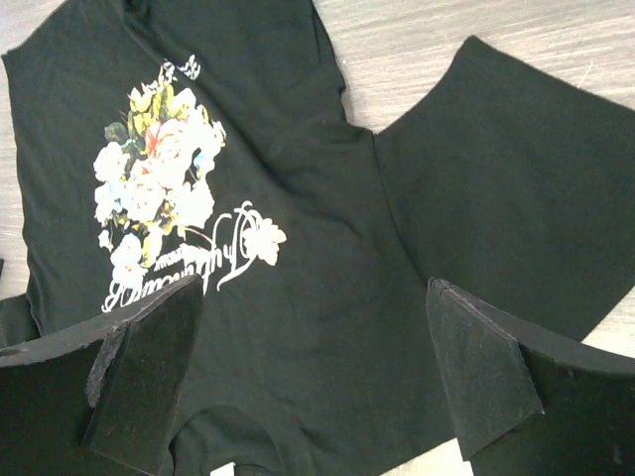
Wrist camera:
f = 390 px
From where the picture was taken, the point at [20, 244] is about 0.538 meters away.
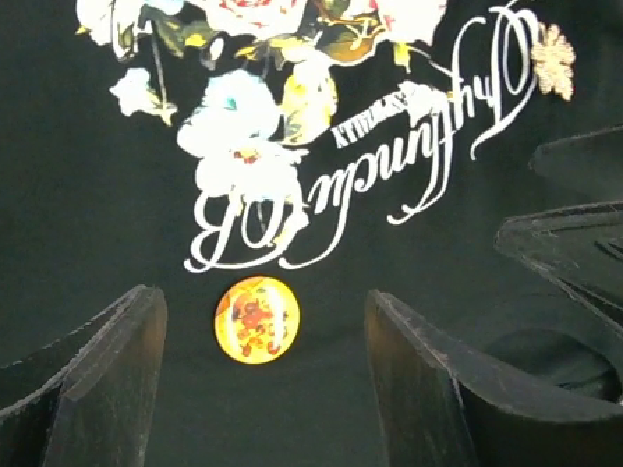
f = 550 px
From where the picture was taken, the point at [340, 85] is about 0.271 meters away.
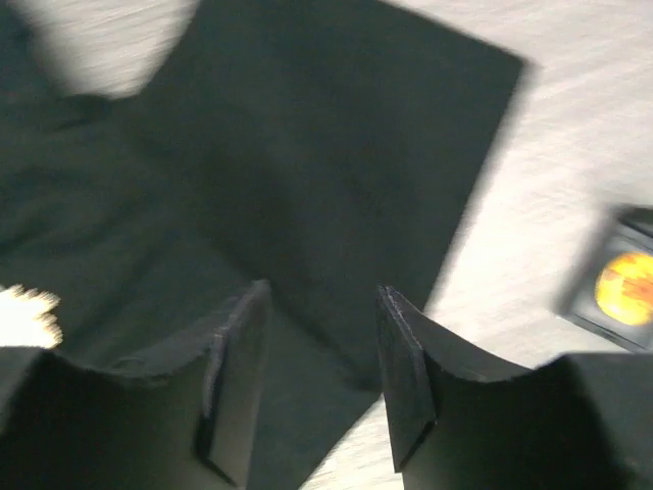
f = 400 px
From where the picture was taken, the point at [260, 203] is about 0.238 meters away.
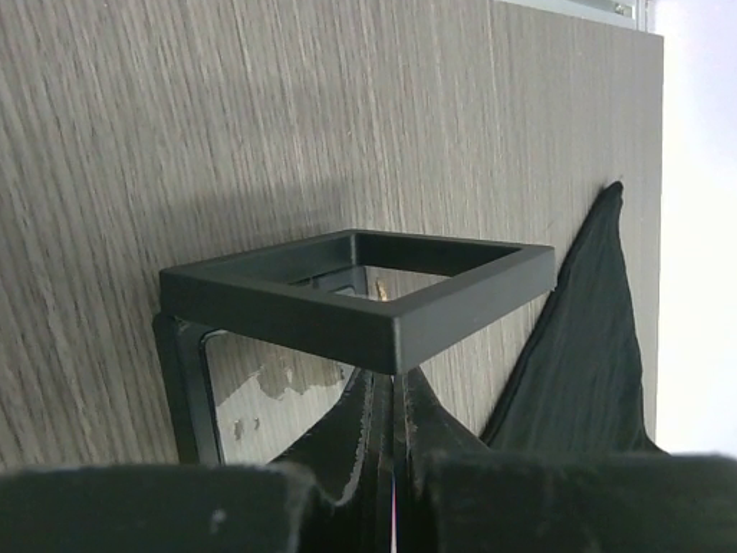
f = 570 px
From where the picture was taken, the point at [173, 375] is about 0.136 meters away.
